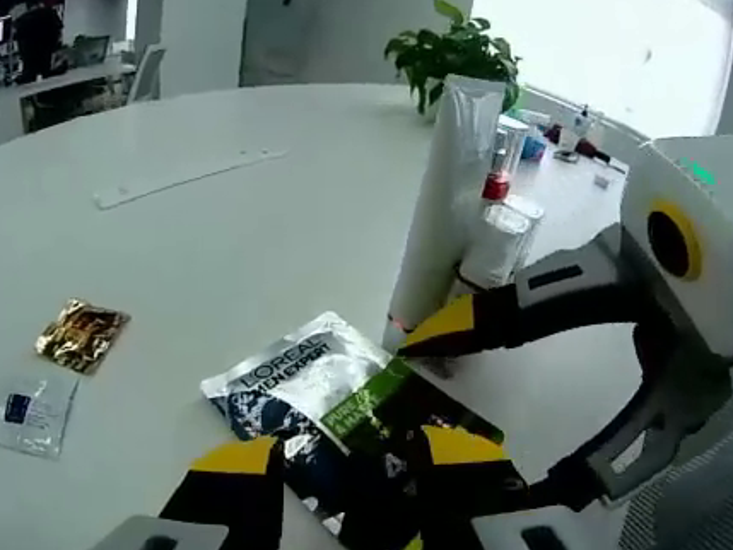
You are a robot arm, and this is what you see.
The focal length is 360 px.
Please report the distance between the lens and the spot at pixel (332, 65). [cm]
I'd say 261.2 centimeters.

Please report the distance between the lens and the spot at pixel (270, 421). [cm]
I'd say 19.3 centimeters.

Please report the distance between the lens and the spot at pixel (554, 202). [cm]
I'd say 59.8 centimeters.

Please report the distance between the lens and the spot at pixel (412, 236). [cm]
I'd say 19.8 centimeters.

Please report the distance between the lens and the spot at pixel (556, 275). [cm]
I'd say 15.2 centimeters.

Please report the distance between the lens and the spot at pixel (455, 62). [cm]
I'd say 77.6 centimeters.

